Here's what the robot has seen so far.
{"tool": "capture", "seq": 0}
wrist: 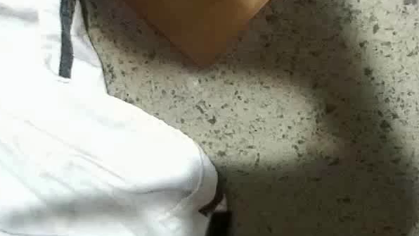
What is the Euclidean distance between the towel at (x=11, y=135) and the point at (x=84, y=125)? 0.076 m
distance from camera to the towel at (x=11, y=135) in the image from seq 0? 0.570 m
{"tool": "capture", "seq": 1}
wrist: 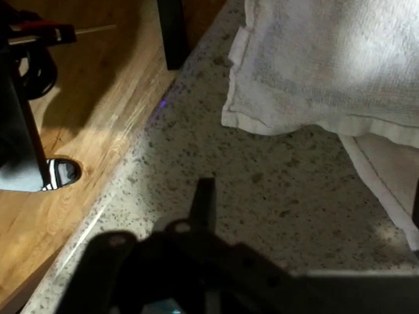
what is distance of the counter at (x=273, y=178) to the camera 0.299 m
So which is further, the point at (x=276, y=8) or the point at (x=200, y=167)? the point at (x=200, y=167)
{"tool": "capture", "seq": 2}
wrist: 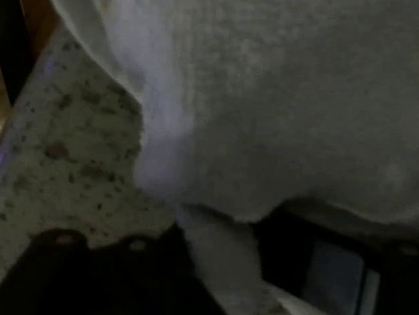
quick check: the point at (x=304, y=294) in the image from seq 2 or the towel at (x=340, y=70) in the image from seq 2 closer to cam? the towel at (x=340, y=70) in the image from seq 2
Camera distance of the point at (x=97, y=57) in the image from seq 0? 0.539 m
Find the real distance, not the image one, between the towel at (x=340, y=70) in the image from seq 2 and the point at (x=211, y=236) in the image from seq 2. 0.049 m
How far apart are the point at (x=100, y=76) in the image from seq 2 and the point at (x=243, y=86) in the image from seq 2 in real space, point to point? 0.057 m
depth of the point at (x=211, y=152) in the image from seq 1 0.306 m
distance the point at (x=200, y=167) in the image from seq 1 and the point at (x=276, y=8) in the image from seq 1 0.142 m
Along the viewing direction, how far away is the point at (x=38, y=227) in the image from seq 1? 1.787 m
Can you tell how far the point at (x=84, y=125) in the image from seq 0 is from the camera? 0.565 m
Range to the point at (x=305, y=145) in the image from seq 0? 0.546 m
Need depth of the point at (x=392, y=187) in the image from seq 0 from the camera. 0.547 m
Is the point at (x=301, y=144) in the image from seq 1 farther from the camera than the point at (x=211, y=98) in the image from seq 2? yes
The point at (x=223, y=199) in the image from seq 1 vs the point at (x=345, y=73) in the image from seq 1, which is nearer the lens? the point at (x=345, y=73) in the image from seq 1
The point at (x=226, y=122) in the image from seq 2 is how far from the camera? 0.114 m
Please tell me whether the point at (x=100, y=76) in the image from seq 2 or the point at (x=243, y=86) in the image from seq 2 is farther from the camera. the point at (x=100, y=76) in the image from seq 2
